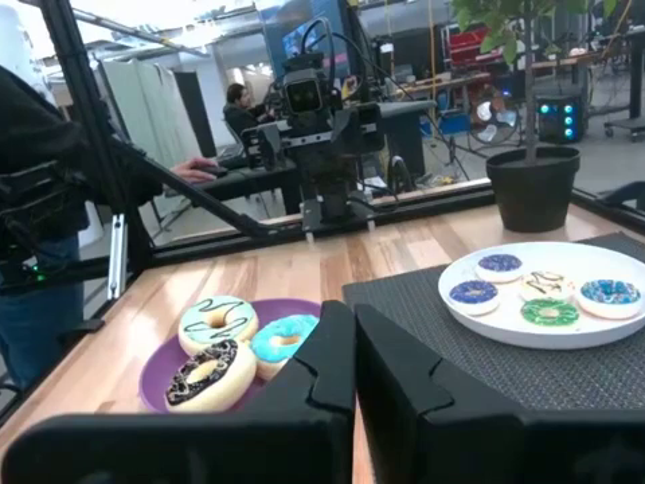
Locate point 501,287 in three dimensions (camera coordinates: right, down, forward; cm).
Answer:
(18.7, 4.7, 45.8)

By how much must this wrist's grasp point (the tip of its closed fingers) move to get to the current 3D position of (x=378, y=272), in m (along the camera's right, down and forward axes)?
(0.065, 0.021, 0.472)

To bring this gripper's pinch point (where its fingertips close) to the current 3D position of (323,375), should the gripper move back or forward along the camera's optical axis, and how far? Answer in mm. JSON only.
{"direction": "back", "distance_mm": 41}

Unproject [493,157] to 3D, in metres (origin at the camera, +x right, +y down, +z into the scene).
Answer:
(0.250, -0.123, 0.645)

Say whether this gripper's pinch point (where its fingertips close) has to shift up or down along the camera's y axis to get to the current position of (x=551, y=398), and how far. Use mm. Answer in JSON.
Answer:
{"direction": "down", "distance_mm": 95}

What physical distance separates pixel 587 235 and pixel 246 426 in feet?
2.08

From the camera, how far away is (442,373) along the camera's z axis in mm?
69

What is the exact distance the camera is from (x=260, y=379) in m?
0.39

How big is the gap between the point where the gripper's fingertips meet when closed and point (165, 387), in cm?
34.9

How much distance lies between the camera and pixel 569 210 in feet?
2.15

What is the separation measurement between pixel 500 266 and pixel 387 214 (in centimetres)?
29.2

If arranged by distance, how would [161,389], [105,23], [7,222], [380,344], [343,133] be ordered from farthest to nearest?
[105,23] > [7,222] > [343,133] > [161,389] > [380,344]

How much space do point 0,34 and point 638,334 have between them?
12.745ft

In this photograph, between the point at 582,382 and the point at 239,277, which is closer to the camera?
the point at 582,382

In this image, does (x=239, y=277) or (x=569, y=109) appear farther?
(x=569, y=109)

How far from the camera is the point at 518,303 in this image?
0.42m

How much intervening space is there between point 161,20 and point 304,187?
3.53 meters

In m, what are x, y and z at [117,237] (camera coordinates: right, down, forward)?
(-0.342, -0.008, 0.718)

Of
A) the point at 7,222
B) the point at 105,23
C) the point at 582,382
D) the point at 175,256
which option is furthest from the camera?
the point at 105,23

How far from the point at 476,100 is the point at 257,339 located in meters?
3.69

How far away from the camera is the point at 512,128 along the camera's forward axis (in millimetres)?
3588

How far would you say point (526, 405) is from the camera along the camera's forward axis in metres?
0.32

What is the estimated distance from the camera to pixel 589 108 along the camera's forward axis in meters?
3.87

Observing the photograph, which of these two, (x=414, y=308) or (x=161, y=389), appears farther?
(x=414, y=308)

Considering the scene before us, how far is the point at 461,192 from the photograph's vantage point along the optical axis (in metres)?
0.80

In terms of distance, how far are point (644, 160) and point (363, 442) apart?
3.54 meters

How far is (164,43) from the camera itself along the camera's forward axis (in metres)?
3.59
